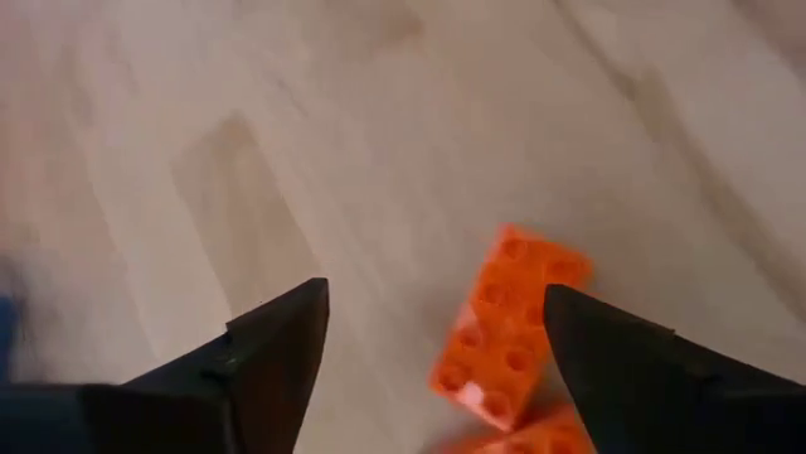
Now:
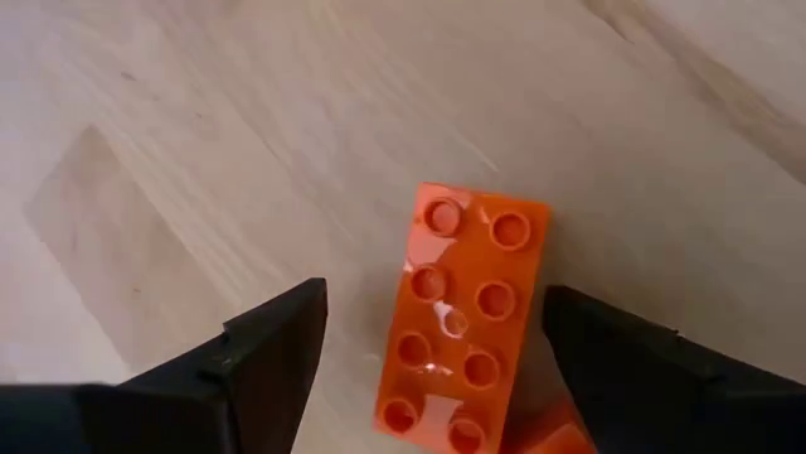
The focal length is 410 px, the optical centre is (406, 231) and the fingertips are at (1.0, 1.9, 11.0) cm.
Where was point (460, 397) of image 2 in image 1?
[498, 376]
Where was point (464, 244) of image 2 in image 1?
[525, 270]
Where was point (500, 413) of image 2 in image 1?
[524, 391]
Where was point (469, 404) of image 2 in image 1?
[503, 382]
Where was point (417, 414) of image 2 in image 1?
[465, 382]
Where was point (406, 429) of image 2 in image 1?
[455, 391]
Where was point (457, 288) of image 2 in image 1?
[512, 301]
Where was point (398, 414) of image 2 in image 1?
[451, 379]
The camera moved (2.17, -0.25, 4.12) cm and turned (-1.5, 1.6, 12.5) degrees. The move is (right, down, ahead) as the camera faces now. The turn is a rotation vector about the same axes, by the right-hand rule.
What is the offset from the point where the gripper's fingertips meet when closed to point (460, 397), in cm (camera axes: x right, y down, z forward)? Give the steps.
Same point in image 1: (498, 376)
Lens distortion: small
Without the rotation = (498, 376) rotated by (1.5, -1.6, -12.5) degrees = (513, 342)
Shift in y = 342 - 397 = -55 px
Pixels from centre = 342 - 231 = 111 px
Depth = (focal length · move down - pixels from centre · move ahead) / shift = (410 · (-0.25) - 111 · 4.12) / (-55) = (-102.5 - 457.32) / (-55) = -559.82 / (-55) = 10.2 cm
Right of the camera = (x - centre x) · depth / focal length = (460 - 406) · 10.2 / 410 = 1.3 cm
Down from the camera = (y - centre y) · depth / focal length = (397 - 231) · 10.2 / 410 = 4.1 cm
From the fingertips = (right, down, depth) - fingertips = (1.3, 4.1, 10.2) - (1.0, 1.9, 11.0) = (0.3, 2.2, -0.8) cm
Would closing now pinch that exact spot? no
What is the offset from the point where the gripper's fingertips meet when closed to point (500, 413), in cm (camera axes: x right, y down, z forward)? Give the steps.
Same point in image 1: (524, 391)
Lens distortion: small
Without the rotation = (524, 391) rotated by (1.5, -1.6, -12.5) degrees = (541, 350)
Shift in y = 350 - 413 = -63 px
Pixels from centre = 350 - 231 = 119 px
Depth = (focal length · move down - pixels from centre · move ahead) / shift = (410 · (-0.25) - 119 · 4.12) / (-63) = (-102.5 - 490.28) / (-63) = -592.78 / (-63) = 9.4 cm
Right of the camera = (x - centre x) · depth / focal length = (500 - 406) · 9.4 / 410 = 2.2 cm
Down from the camera = (y - centre y) · depth / focal length = (413 - 231) · 9.4 / 410 = 4.2 cm
From the fingertips = (right, down, depth) - fingertips = (2.2, 4.2, 9.4) - (1.0, 1.9, 11.0) = (1.2, 2.3, -1.6) cm
Would closing now pinch that exact spot? maybe
